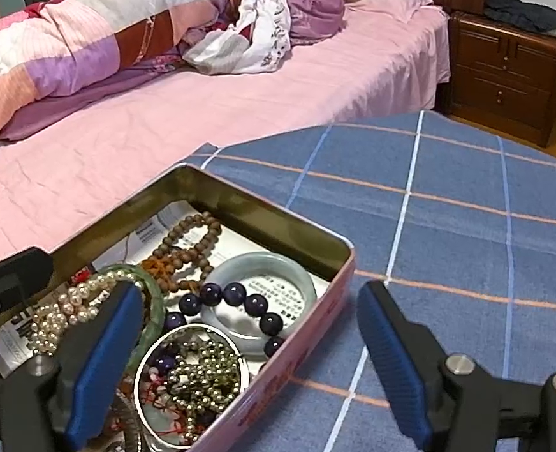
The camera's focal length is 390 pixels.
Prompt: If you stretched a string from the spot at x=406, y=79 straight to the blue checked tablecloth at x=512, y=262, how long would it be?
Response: 94.5 cm

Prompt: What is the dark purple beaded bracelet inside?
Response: An open box

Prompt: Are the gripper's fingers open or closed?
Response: Open

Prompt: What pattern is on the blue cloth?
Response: It has a grid of white, orange and lighter blue lines.

